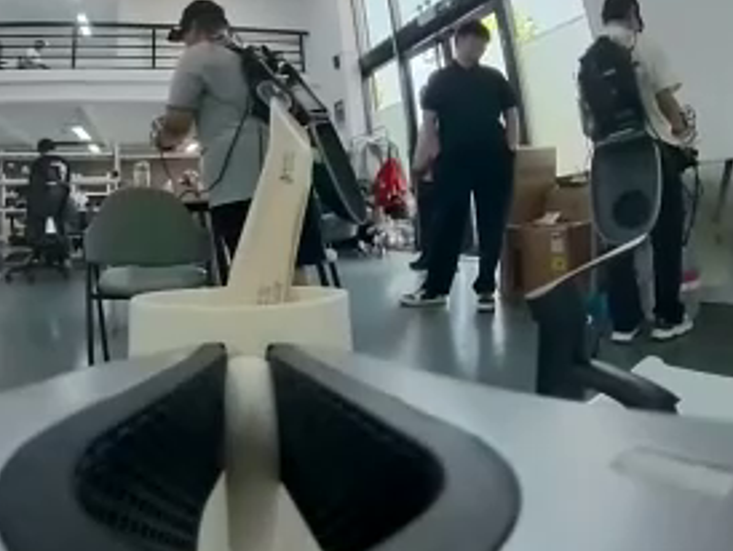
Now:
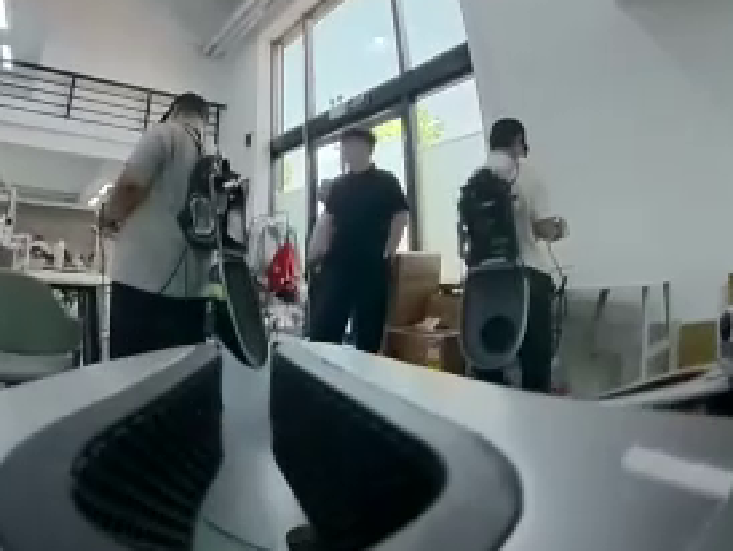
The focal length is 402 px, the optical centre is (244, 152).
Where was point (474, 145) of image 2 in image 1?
[577, 31]
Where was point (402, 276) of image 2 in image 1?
[517, 172]
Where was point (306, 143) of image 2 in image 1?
[397, 55]
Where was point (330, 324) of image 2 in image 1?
[447, 230]
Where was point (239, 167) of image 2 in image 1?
[330, 91]
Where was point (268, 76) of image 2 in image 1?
out of view
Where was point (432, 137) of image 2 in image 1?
[528, 33]
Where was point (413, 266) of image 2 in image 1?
[527, 160]
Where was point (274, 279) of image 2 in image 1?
[381, 195]
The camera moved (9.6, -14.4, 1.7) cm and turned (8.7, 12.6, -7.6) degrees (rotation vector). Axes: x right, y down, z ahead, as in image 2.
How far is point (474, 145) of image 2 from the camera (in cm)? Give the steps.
In image 1: (577, 31)
Lens distortion: too large to triangulate
Depth by eye ≈ 327.2 cm
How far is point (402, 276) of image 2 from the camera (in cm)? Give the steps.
In image 1: (517, 172)
Lens distortion: too large to triangulate
Depth by eye ≈ 257.0 cm
